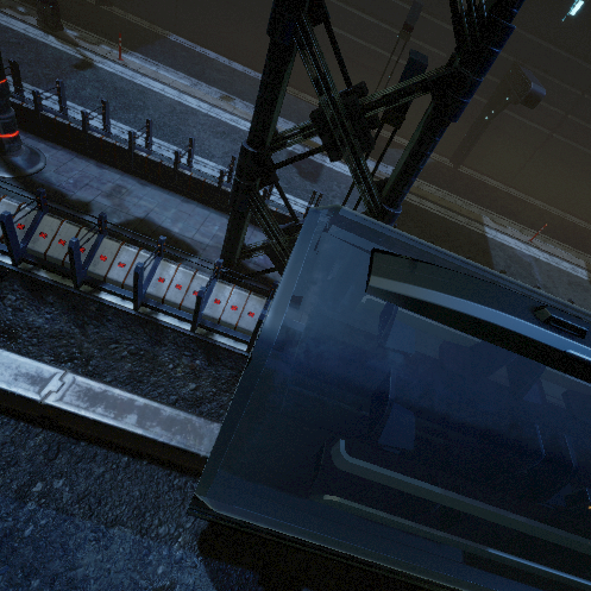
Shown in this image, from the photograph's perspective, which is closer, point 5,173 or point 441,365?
point 441,365

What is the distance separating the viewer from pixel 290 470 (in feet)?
18.5

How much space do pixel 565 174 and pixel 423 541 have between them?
19.2 meters

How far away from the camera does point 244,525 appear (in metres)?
5.07

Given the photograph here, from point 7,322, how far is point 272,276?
5.42 meters

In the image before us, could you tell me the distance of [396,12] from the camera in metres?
14.6

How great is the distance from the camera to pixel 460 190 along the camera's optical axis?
1637cm

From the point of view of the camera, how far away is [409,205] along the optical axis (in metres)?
14.2

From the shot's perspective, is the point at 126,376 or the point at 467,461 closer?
the point at 467,461

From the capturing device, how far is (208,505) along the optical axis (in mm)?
4844

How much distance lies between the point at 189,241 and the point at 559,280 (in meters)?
13.7

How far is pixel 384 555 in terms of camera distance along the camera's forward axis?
462cm

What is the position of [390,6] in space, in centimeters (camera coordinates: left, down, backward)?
(-391, -1185, -1450)

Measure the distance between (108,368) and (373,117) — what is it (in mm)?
7012

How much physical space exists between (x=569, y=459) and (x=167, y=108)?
14464 millimetres

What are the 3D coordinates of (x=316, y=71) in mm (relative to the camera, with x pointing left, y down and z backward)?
(-318, -3200, -5211)

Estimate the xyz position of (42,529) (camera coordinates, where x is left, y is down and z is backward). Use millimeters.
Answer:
(3871, 3588, -6555)

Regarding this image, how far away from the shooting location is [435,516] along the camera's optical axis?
18.9 ft

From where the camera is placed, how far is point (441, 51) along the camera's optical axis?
15241 millimetres

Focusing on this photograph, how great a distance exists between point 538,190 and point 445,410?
1851cm

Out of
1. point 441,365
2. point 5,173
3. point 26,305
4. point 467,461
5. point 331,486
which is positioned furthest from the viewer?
point 5,173

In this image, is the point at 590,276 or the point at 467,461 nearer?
the point at 467,461

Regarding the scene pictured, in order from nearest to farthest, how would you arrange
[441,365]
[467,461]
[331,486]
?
[467,461] < [441,365] < [331,486]
